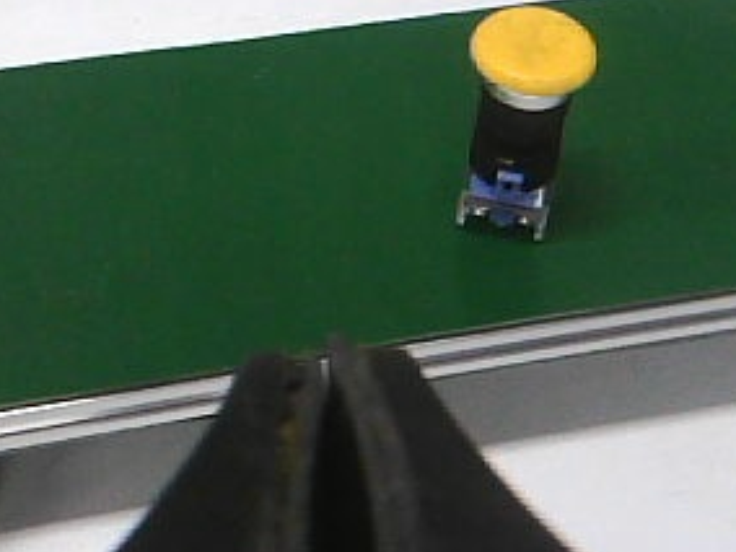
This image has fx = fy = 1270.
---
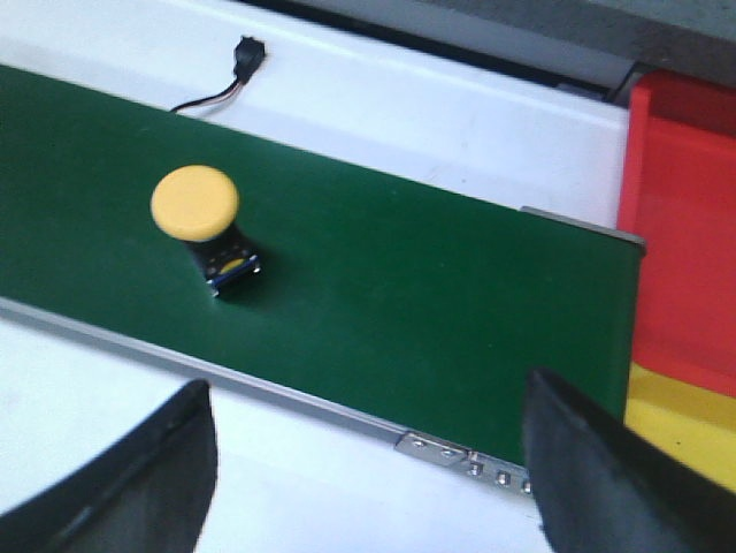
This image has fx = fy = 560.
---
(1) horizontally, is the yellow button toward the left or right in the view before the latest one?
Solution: right
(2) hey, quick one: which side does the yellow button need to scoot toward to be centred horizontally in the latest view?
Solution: right
